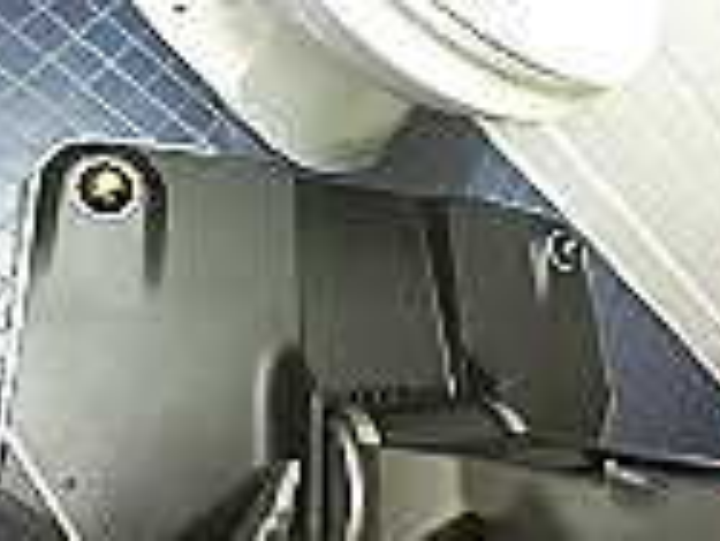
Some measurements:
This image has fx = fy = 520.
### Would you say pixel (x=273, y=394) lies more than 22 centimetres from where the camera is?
yes

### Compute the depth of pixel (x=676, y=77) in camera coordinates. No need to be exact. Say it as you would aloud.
eighty-two centimetres

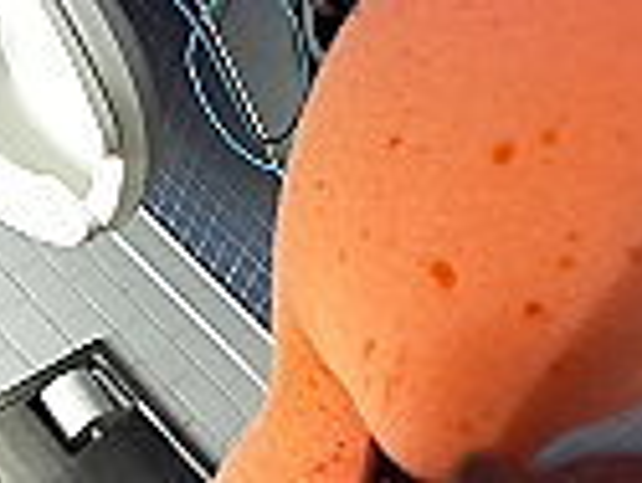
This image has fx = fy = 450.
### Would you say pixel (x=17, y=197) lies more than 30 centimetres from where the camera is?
yes

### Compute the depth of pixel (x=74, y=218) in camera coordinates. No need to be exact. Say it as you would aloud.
fifty-seven centimetres

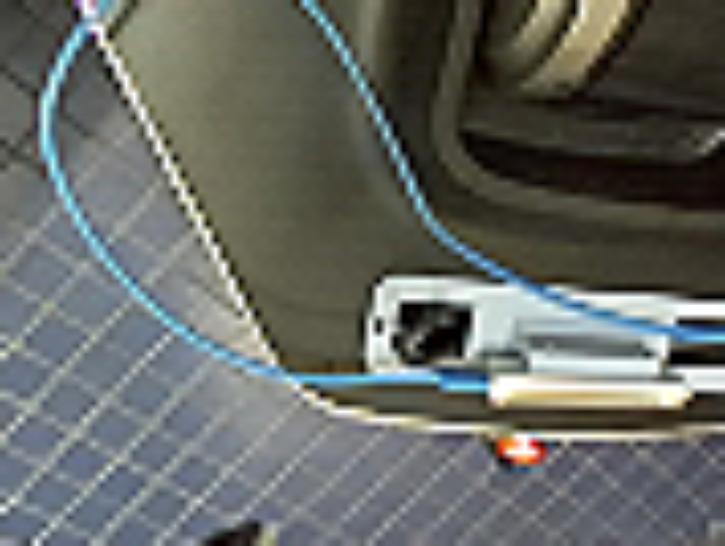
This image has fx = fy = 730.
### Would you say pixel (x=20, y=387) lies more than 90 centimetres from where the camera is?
no

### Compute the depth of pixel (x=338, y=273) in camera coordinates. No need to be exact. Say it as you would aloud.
thirty-four centimetres

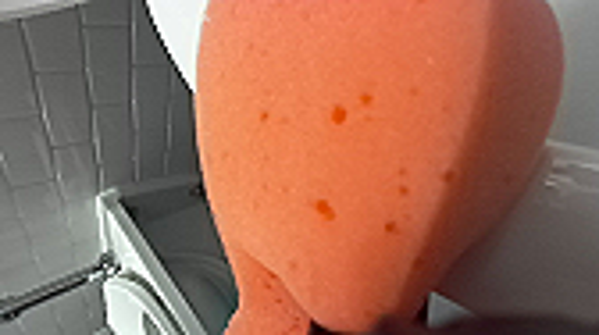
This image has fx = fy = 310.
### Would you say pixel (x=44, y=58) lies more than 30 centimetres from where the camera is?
yes

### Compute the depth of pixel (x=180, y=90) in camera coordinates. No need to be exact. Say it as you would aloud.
seventy-one centimetres

